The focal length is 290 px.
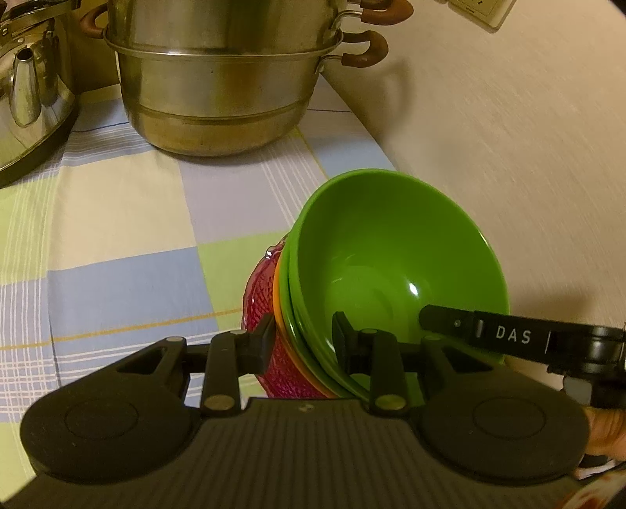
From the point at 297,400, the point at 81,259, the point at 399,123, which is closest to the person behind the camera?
the point at 297,400

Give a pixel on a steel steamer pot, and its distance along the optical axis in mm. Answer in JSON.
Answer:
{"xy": [219, 78], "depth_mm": 230}

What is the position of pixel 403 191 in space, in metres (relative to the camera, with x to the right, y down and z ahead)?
(0.066, -0.038, 0.185)

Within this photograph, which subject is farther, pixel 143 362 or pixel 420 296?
pixel 420 296

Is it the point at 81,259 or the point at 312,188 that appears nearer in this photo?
the point at 81,259

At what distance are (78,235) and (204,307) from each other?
0.166 m

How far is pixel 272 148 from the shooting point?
14.53 inches

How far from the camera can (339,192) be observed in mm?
172

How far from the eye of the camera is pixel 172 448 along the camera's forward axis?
42mm

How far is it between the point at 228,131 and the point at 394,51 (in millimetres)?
291

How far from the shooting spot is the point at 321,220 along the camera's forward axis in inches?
6.92

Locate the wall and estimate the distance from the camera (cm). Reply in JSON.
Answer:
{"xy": [509, 137], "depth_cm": 25.0}

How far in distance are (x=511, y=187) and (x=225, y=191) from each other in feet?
1.075

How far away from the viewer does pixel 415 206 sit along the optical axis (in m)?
0.190

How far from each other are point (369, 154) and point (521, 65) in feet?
0.855

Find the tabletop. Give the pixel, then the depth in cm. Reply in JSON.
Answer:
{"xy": [117, 235], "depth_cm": 25.6}

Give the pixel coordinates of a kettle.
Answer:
(27, 86)

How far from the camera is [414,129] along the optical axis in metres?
0.378

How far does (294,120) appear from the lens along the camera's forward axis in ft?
1.121

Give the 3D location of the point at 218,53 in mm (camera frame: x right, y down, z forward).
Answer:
(-76, -172, 207)

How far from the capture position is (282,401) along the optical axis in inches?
2.41
